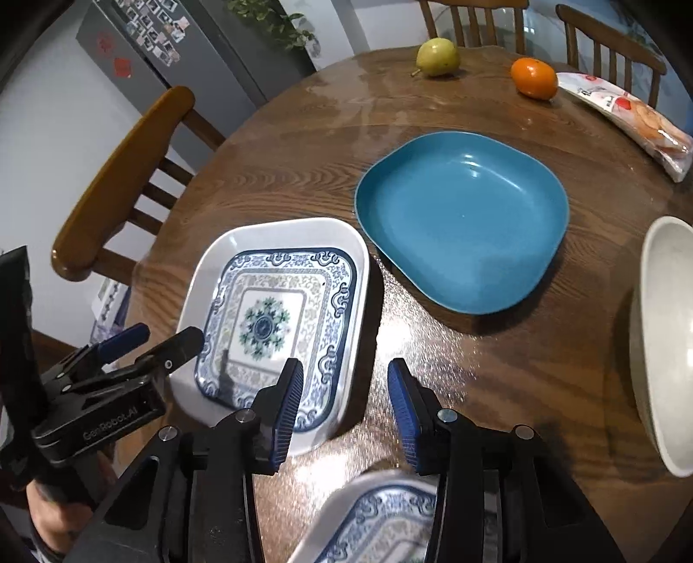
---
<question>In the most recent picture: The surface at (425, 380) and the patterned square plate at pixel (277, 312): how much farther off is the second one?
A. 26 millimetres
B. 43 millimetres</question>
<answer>B.</answer>
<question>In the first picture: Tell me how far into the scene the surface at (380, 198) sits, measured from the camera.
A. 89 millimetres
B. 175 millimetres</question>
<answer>B.</answer>
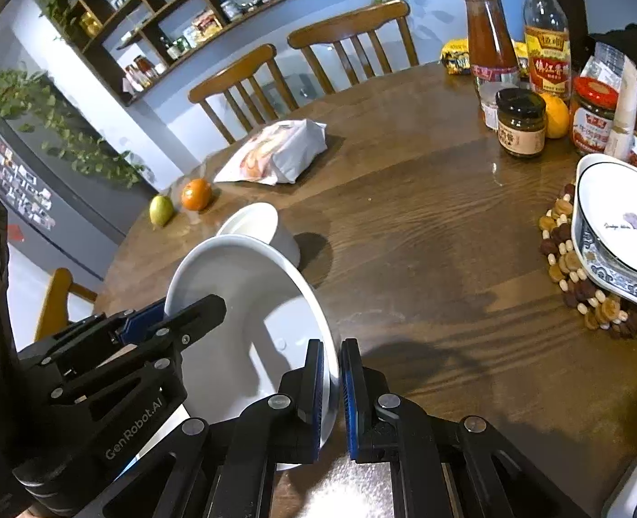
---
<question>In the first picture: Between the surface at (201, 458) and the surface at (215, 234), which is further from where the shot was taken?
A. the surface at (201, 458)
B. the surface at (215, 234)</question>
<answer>B.</answer>
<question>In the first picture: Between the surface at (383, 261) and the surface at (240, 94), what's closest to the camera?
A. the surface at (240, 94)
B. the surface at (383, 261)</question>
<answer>B.</answer>
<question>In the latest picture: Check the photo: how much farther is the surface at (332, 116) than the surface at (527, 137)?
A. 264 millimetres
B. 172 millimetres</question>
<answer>A.</answer>
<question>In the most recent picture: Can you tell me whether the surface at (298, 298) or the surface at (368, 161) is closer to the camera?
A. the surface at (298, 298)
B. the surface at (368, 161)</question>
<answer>A.</answer>
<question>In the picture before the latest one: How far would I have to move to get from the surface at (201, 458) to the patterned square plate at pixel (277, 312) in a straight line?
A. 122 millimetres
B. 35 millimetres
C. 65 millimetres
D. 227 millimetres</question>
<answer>A.</answer>
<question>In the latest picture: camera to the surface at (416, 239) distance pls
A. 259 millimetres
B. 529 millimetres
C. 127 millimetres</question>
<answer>A.</answer>
